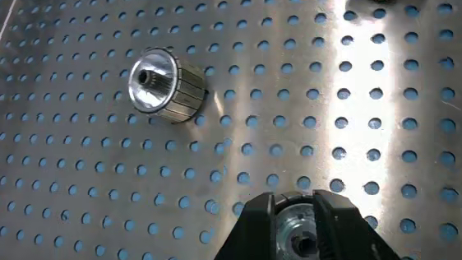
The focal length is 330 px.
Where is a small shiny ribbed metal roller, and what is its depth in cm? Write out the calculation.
Pixel: (165, 85)
Opposite edges: (131, 69), (201, 104)
Apparent span = √((201 - 131)² + (104 - 69)²) = 78 px
Real span ≈ 4.3 cm
Distance = focal length × real span / apparent span = 330 × 4.3 / 78 = 18.2 cm
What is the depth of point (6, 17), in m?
0.26
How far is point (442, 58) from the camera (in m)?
0.15
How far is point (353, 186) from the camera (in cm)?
14.9
